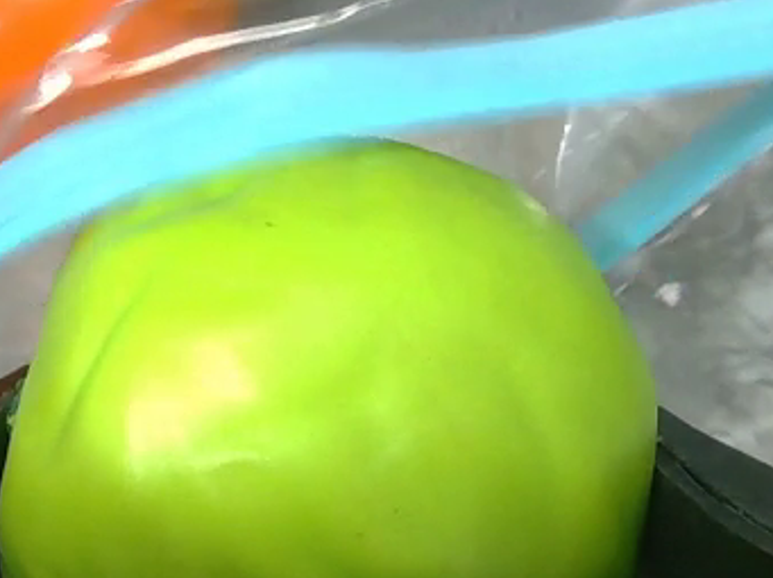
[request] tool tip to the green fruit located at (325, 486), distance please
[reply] 6.8 centimetres
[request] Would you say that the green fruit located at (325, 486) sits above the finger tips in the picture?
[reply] no
